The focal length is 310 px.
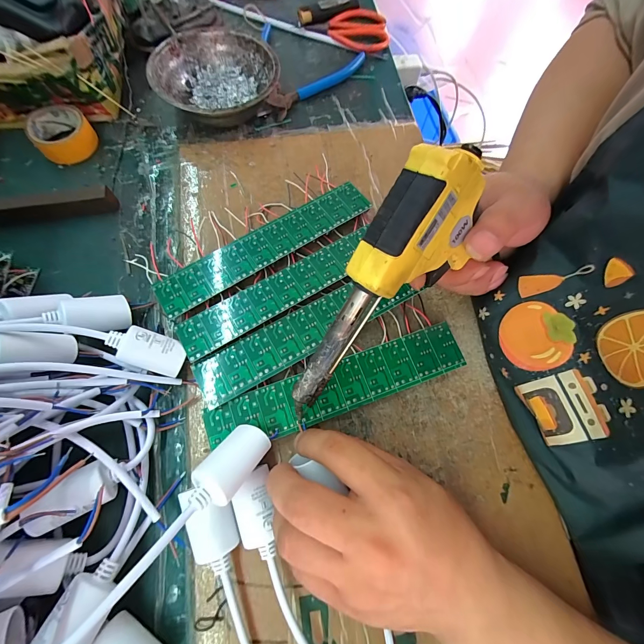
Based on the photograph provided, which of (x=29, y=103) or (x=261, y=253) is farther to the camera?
(x=29, y=103)

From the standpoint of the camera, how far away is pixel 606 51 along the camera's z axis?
256mm

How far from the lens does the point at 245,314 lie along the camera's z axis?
0.823 feet

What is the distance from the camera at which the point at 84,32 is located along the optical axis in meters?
0.281

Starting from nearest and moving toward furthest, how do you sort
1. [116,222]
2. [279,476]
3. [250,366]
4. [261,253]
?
1. [279,476]
2. [250,366]
3. [261,253]
4. [116,222]

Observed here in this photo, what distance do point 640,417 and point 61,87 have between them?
0.517 metres

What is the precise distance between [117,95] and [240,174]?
0.158 m

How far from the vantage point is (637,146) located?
7.15 inches

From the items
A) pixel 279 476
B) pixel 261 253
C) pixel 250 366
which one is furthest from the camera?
pixel 261 253

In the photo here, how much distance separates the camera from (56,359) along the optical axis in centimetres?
21.2

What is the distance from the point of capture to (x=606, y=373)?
7.55 inches

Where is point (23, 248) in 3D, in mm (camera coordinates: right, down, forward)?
(-272, -67, 287)

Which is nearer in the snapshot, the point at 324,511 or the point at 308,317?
the point at 324,511

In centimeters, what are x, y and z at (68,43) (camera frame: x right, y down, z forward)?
(-22.2, -24.4, 27.6)

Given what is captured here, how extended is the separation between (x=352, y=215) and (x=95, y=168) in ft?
0.873

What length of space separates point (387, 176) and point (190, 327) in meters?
0.243

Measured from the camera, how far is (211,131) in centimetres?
33.3

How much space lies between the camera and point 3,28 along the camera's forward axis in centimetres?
28.1

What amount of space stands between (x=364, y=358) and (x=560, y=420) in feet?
0.444

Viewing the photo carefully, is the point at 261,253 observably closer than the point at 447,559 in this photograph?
No

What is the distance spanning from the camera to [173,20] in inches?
14.33

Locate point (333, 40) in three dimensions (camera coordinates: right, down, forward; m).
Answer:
(0.014, -0.351, 0.393)

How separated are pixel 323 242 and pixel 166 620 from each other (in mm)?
299
